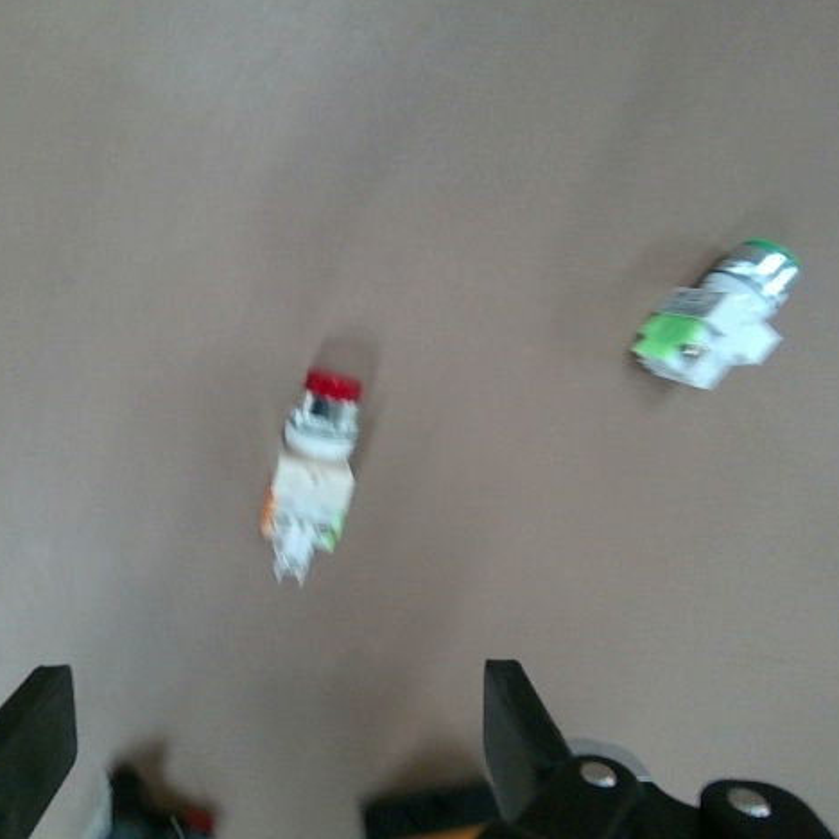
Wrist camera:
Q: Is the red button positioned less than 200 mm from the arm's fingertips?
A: yes
